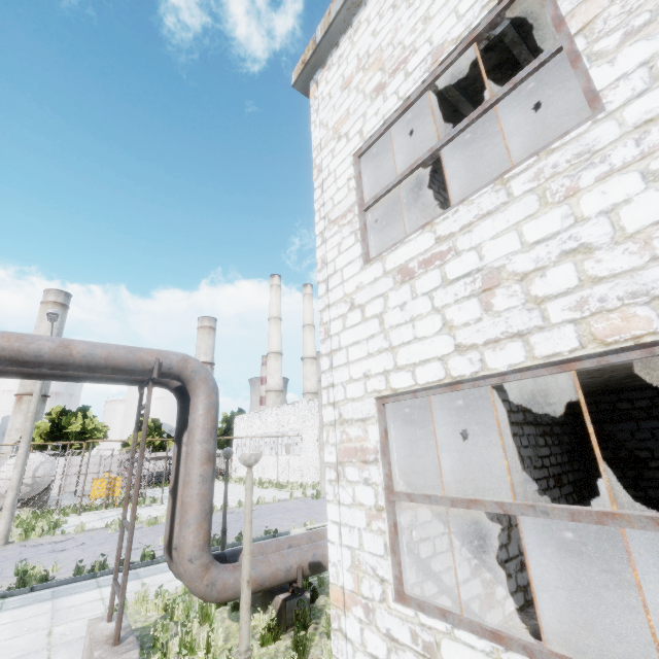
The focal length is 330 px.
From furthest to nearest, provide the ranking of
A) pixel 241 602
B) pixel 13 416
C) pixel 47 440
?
pixel 13 416
pixel 47 440
pixel 241 602

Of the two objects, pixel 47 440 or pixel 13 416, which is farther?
pixel 13 416

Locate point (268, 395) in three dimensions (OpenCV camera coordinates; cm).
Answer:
(-963, 1044, 5178)

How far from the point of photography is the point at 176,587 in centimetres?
849

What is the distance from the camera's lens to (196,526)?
600cm

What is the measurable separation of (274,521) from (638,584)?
13.9 meters

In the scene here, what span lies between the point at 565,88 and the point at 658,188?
26.9 feet

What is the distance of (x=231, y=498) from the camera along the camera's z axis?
82.2 ft

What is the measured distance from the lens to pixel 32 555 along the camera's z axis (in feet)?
41.2

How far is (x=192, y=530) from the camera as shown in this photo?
235 inches

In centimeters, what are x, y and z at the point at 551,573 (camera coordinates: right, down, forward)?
(461, 506, 685)

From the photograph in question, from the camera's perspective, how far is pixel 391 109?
4.84m

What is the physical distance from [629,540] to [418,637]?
28.4 feet

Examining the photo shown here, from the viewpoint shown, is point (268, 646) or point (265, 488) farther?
point (265, 488)

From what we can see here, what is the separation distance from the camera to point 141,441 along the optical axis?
6.12m

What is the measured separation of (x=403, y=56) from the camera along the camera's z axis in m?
4.84

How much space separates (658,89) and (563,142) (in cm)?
60

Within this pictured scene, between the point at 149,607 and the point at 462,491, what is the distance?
7.39 metres

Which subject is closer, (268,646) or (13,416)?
(268,646)

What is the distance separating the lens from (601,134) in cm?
263

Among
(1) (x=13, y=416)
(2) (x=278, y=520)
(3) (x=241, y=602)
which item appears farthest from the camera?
(1) (x=13, y=416)

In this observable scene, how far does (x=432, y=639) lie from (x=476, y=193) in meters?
4.39

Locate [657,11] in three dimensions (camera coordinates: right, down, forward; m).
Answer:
(2.46, -2.39, 2.47)
